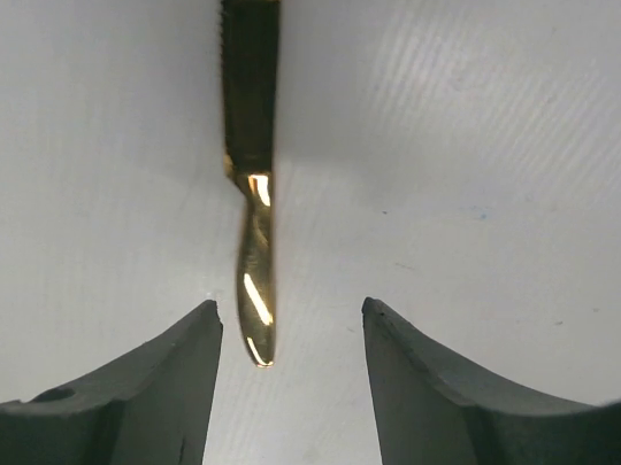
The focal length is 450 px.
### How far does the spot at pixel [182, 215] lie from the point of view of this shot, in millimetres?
Somewhere near 178 millimeters.

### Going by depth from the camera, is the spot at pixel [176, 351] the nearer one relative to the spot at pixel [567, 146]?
yes

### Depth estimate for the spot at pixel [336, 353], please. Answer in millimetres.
Estimated at 223 millimeters.

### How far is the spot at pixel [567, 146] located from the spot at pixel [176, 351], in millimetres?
About 154 millimeters.

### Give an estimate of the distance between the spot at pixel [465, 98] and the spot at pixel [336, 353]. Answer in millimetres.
That's roughly 132 millimeters.

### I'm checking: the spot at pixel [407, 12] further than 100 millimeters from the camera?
yes

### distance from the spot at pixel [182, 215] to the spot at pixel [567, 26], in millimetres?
About 148 millimeters, straight-line.

